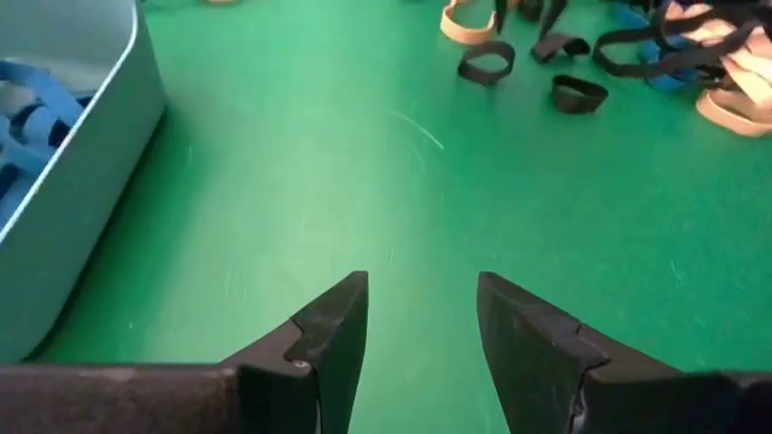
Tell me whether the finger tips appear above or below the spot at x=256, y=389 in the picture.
above
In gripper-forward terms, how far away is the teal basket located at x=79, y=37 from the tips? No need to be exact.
around 0.22m
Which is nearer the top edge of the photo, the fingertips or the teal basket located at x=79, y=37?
the teal basket located at x=79, y=37
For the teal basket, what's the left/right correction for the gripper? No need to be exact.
0.24m to the left
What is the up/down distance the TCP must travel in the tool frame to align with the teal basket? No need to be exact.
0.09m up
